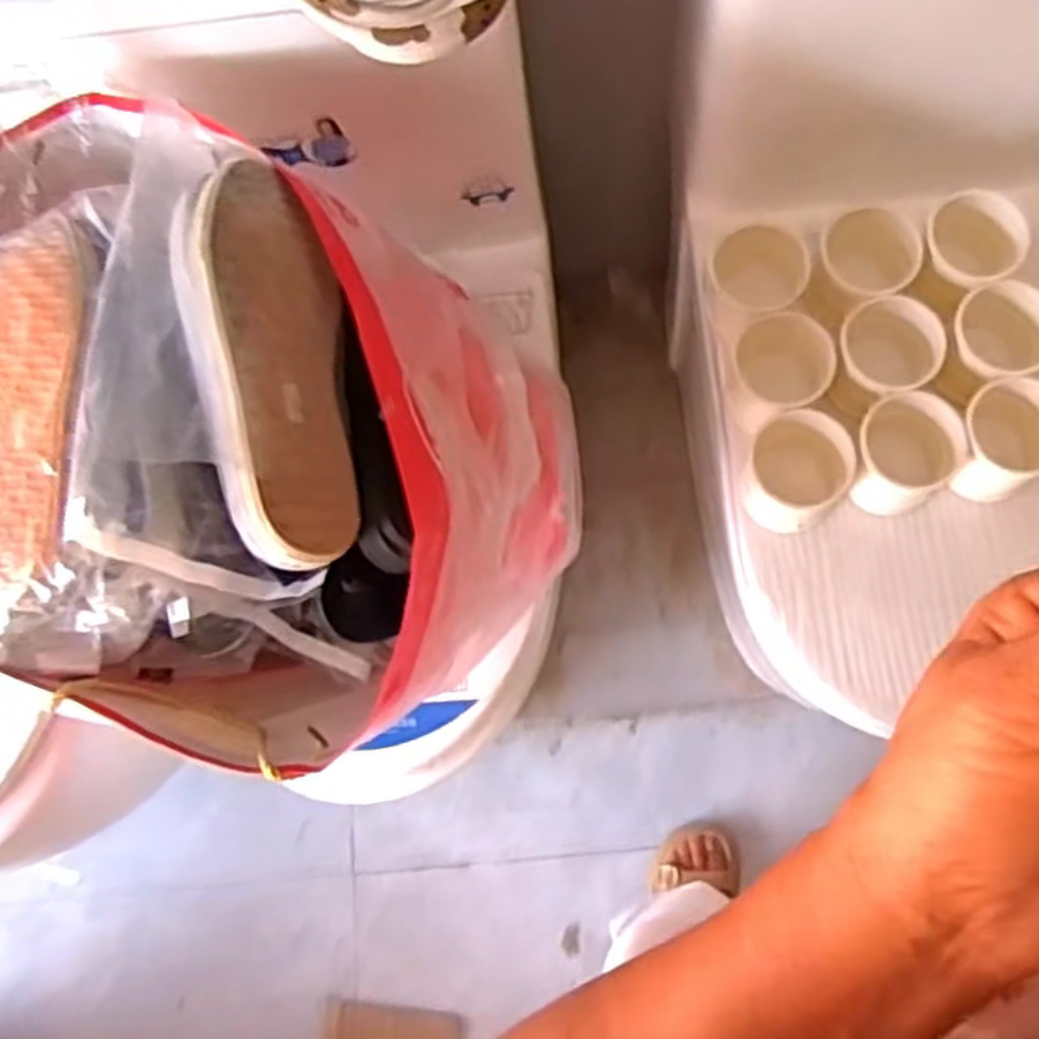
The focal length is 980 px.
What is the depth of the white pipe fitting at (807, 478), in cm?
80.3
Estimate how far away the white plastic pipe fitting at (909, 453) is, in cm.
81.6
